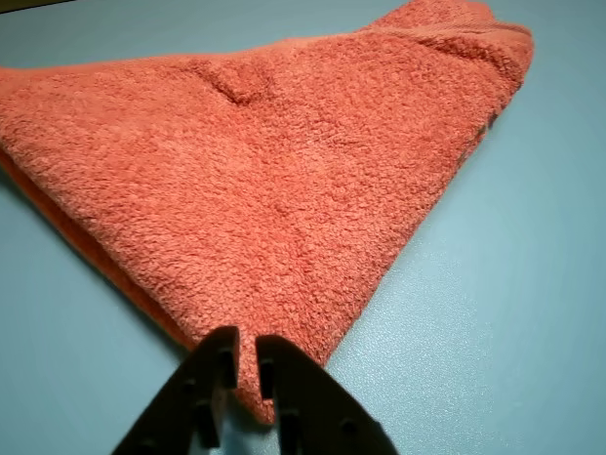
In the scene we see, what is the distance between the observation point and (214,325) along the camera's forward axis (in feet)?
0.338

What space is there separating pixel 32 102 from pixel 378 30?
5.97 inches

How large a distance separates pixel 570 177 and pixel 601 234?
0.032 m

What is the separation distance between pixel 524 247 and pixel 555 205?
30mm

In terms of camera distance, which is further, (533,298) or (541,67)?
(541,67)

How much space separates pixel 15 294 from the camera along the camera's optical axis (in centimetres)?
14.1

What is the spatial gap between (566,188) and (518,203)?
0.026 m

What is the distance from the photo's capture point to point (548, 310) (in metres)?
0.143

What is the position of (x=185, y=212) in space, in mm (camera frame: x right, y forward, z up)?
(-42, 118, 5)

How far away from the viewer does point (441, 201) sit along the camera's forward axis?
16.7 centimetres

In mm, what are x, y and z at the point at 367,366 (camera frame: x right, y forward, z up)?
(25, 130, -54)

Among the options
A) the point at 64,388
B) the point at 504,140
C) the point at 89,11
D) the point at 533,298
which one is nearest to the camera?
the point at 64,388

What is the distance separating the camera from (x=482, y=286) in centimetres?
14.7

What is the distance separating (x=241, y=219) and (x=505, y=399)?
0.117 meters

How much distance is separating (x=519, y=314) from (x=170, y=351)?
141 mm

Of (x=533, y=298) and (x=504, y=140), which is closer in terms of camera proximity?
(x=533, y=298)

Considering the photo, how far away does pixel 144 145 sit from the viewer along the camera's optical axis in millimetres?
128

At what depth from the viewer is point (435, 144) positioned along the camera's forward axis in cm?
13.8

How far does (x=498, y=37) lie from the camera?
16.9cm

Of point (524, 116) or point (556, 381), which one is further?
point (524, 116)

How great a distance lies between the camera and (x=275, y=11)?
0.804 feet

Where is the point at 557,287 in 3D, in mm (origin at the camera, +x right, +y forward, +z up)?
(105, 147, -25)

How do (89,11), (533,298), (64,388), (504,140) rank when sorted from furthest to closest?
(89,11) → (504,140) → (533,298) → (64,388)
